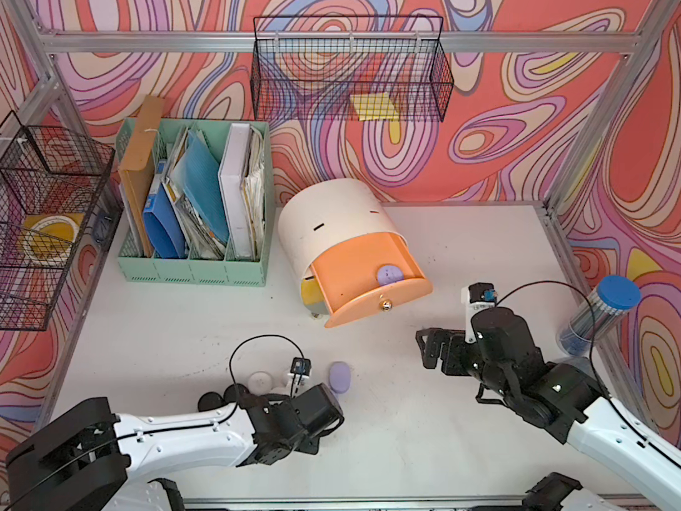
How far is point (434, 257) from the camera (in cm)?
111.7
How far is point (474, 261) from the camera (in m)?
1.114
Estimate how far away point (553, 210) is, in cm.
126.0
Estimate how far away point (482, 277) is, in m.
1.092
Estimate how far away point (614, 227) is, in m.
1.018
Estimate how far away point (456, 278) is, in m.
1.080
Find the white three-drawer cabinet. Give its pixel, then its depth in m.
(314, 219), 0.921 m
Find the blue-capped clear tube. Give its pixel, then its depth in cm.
(614, 297), 80.5 cm
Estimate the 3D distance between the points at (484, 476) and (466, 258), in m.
0.491
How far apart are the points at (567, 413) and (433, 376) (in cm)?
41.4
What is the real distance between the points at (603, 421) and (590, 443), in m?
0.028
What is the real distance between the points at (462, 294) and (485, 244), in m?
0.464
